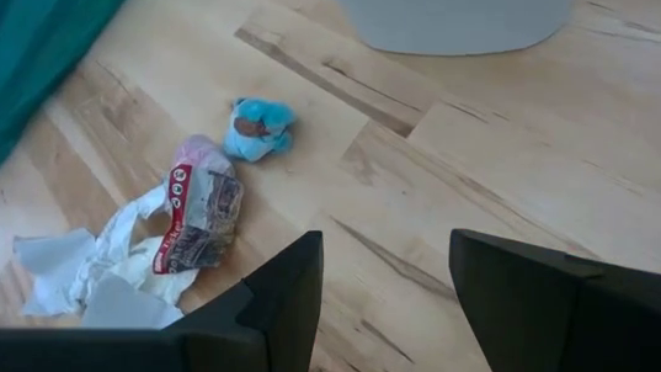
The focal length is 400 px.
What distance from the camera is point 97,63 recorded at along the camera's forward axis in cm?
43.6

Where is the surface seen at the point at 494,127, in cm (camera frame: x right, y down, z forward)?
(10.1, -3.6, 23.9)

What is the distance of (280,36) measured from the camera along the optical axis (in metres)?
0.336

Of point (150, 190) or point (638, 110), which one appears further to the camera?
point (150, 190)

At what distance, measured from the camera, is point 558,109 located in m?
0.226

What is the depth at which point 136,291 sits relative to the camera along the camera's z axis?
28.0 centimetres

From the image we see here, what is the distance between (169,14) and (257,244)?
0.277 meters

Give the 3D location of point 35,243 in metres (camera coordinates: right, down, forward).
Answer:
(-0.232, 0.045, 0.321)

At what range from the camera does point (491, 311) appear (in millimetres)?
76

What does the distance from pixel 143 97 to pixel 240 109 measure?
0.508ft

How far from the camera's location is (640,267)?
7.45 inches

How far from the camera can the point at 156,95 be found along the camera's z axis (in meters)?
0.378

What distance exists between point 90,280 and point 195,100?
16.5cm

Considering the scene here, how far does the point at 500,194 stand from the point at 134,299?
0.249 m

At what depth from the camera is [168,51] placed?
0.392 m

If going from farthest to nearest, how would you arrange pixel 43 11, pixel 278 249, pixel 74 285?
pixel 43 11, pixel 74 285, pixel 278 249

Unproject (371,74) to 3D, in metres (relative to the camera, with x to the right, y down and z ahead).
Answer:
(0.030, -0.081, 0.287)

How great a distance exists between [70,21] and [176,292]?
13.36 inches

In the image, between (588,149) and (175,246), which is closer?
(588,149)

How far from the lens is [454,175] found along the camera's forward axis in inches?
9.47

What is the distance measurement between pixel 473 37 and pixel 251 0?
0.717 feet

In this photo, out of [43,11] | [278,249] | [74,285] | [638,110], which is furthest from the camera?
[43,11]
